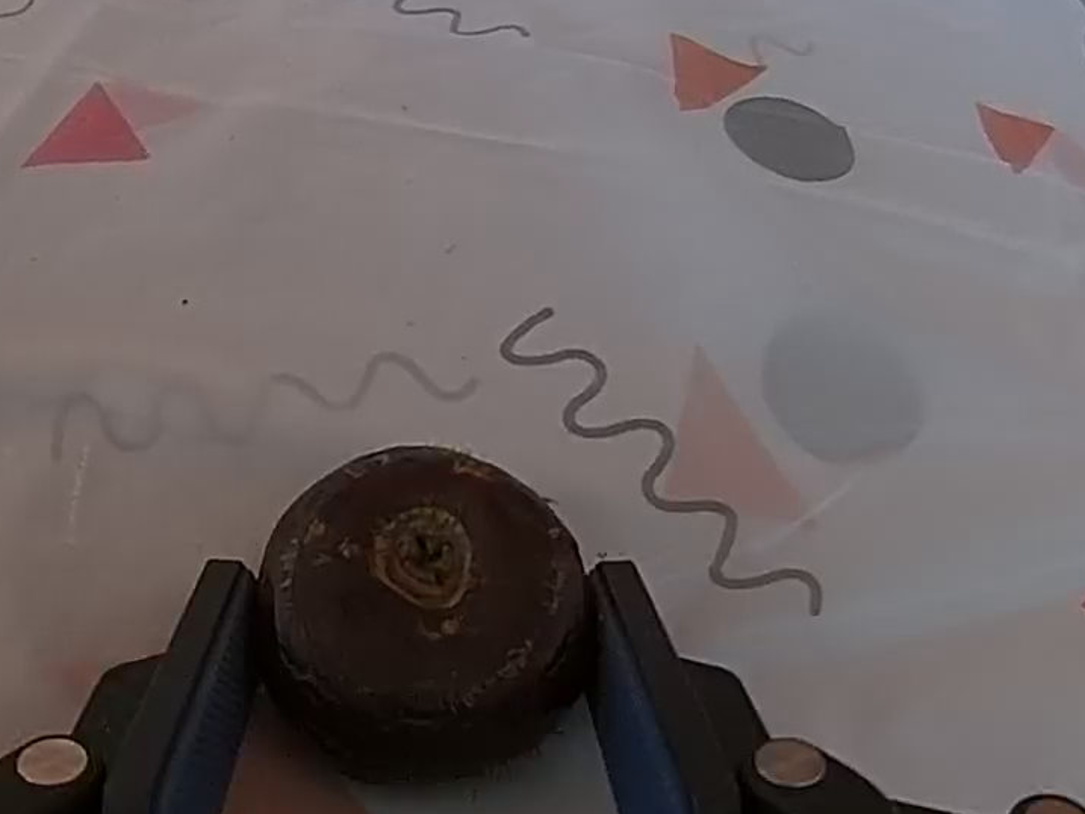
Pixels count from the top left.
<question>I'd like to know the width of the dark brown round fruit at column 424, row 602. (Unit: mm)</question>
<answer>~38 mm</answer>
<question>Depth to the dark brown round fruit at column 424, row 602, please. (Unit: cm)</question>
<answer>~10.5 cm</answer>
